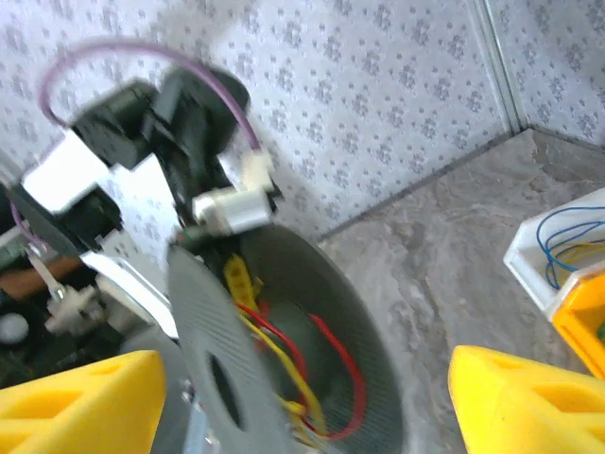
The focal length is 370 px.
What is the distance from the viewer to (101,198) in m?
0.55

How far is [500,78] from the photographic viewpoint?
0.80 metres

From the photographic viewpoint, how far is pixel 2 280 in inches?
43.55

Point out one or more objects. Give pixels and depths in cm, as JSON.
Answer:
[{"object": "white bin", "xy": [529, 259], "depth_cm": 50.4}]

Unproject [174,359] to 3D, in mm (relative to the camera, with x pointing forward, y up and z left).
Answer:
(838, -302, 295)

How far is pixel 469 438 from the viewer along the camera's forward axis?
86mm

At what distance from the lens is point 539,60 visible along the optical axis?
0.69 metres

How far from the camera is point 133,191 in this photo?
0.86 m

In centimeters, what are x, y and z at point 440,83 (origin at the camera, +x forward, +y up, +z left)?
(81.0, 31.7, -30.1)

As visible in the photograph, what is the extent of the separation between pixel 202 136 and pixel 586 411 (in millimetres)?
300

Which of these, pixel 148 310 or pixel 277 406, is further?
pixel 148 310

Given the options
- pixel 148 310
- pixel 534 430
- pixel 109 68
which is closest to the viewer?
pixel 534 430

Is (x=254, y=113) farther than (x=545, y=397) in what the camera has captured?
Yes

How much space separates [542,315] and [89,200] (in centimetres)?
63.6

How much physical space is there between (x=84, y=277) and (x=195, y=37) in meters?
1.00

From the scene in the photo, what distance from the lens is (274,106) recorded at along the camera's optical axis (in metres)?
0.80

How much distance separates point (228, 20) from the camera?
0.72 metres

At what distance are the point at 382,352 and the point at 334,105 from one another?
69.9 cm
